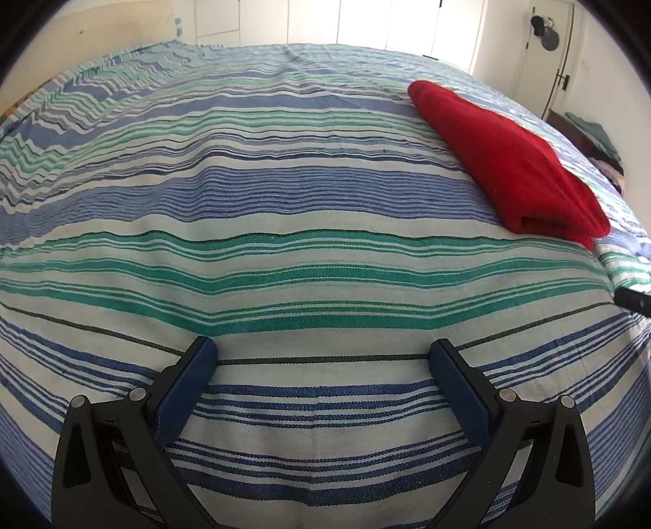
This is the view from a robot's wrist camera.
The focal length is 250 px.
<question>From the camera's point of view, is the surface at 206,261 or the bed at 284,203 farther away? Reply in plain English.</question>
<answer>the bed at 284,203</answer>
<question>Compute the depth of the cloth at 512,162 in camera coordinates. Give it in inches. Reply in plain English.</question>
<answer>About 5.4 inches.</answer>
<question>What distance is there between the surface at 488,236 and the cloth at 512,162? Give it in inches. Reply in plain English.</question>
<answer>Straight line: 3.1 inches.</answer>
